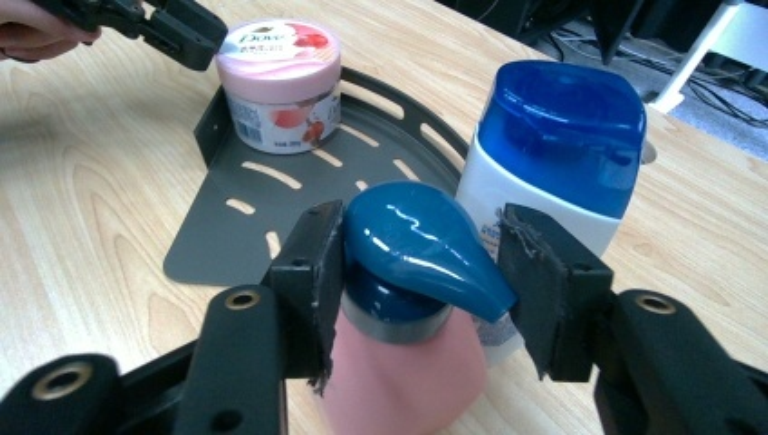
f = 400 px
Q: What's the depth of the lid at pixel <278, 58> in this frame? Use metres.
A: About 0.289m from the camera.
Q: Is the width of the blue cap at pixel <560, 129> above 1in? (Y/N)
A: Y.
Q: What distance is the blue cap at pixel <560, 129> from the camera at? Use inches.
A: 4.1in, roughly.
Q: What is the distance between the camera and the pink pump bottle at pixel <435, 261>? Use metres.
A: About 0.090m.
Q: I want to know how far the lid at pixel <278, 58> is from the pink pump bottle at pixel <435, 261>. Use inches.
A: Around 9.9in.
